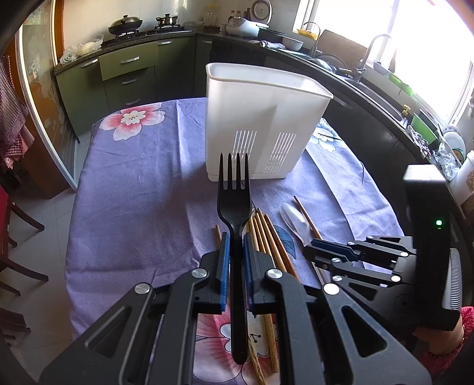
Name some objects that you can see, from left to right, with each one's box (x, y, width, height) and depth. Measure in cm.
white plastic container: [205, 63, 128, 118], 18.4 cm
wooden chopstick: [257, 208, 30, 64], 20.9 cm
wooden chopstick: [264, 214, 36, 68], 21.3 cm
clear plastic spoon: [280, 203, 49, 84], 25.3 cm
metal faucet: [353, 33, 43, 48], 73.7 cm

